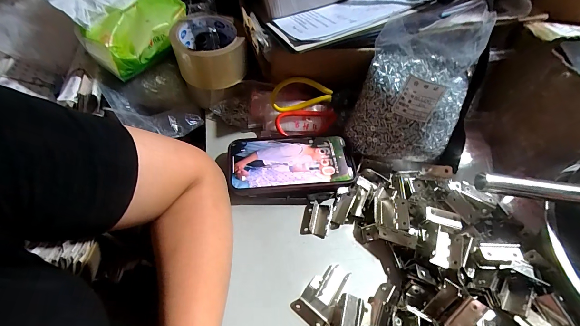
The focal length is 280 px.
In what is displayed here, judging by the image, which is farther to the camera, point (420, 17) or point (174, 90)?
point (174, 90)

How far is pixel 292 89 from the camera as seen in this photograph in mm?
410

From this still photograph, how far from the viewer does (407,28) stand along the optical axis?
331 millimetres

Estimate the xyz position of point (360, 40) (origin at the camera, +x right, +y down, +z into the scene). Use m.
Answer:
(0.084, -0.145, 0.336)

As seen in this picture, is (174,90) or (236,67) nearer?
(236,67)

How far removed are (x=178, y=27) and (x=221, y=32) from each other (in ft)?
0.192

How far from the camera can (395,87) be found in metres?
0.321

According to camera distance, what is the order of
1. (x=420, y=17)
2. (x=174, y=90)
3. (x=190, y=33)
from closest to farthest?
(x=420, y=17) → (x=190, y=33) → (x=174, y=90)

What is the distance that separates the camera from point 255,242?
13.21 inches

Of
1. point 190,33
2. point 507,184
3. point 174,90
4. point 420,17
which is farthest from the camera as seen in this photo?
point 174,90

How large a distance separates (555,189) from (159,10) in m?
0.506

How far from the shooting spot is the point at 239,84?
40.8 centimetres

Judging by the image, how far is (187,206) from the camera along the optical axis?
0.275m

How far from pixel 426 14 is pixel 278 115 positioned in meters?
0.218

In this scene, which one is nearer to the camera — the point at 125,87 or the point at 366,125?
the point at 366,125

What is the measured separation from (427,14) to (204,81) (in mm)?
290

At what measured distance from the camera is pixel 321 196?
0.362m

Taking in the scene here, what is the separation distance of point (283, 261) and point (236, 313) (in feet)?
0.238

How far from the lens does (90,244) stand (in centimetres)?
59.0

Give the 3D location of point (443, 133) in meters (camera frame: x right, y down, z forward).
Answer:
(0.193, -0.037, 0.356)

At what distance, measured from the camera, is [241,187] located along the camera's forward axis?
13.53 inches

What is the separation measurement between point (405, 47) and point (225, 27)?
23.6 centimetres

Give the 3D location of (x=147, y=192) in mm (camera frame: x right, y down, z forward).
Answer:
(-126, 26, 250)
